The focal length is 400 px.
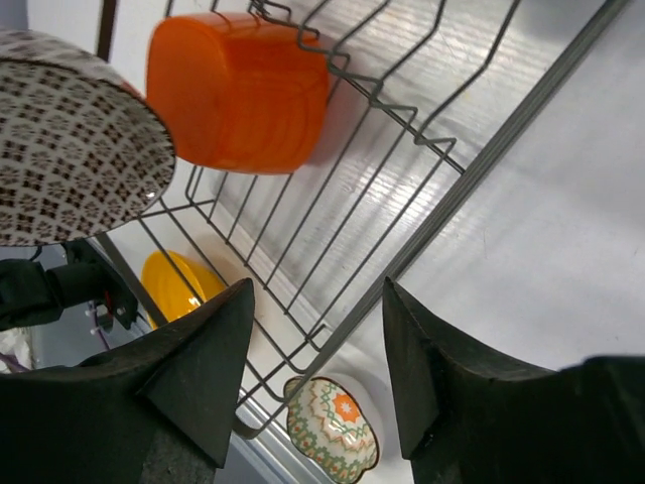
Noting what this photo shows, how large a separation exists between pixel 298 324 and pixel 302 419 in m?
0.094

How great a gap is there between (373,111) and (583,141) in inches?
5.23

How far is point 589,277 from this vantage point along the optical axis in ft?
0.742

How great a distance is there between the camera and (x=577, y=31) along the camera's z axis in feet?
0.667

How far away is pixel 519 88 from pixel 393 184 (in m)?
0.099

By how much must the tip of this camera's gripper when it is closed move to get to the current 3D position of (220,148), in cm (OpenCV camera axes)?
(-6.1, -7.4, 9.1)

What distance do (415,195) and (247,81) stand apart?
133 millimetres

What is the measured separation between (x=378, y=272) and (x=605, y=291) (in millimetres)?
147

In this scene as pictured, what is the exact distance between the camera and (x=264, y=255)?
38.4 centimetres

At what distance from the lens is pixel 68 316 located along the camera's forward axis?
76.0 cm

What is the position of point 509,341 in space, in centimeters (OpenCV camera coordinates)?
(11.9, 6.7, 26.2)

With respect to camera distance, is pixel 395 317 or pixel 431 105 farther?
pixel 431 105

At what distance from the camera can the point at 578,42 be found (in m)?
0.199

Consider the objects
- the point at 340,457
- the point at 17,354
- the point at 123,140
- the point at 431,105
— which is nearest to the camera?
the point at 123,140

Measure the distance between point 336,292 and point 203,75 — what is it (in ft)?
0.645

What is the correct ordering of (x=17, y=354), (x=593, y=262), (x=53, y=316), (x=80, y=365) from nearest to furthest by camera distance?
(x=80, y=365)
(x=593, y=262)
(x=53, y=316)
(x=17, y=354)

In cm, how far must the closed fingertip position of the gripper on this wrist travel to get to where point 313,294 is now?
21.0

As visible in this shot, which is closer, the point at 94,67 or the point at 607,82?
the point at 94,67

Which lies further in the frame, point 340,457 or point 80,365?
point 340,457

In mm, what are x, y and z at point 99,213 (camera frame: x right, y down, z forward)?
(-128, -15, 218)

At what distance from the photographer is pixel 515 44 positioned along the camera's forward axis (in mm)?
221

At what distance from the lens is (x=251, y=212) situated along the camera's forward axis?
381 millimetres

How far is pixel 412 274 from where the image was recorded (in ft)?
0.961

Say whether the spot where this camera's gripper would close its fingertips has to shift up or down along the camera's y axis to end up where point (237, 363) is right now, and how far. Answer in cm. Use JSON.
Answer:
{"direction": "down", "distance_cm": 2.0}

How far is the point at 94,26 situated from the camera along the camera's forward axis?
1.584ft

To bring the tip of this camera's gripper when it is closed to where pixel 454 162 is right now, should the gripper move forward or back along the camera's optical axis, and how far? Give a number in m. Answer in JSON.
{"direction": "forward", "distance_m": 0.089}

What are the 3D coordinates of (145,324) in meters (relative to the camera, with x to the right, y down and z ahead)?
(-0.262, 0.120, 0.560)
